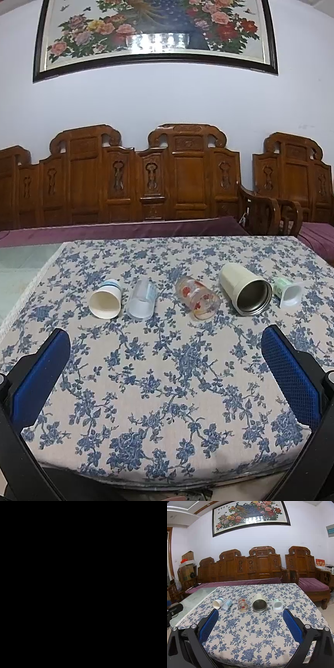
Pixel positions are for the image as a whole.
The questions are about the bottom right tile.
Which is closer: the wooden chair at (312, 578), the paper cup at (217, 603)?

The paper cup is closer to the camera.

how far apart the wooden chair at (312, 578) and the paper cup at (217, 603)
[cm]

roughly 164.6 cm

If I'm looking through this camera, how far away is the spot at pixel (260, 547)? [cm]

Its depth is about 144.9 cm.

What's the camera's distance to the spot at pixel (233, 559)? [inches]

Looks like 63.3 in.

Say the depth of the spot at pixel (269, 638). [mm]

279 mm or so.

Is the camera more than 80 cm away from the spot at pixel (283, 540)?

Yes.

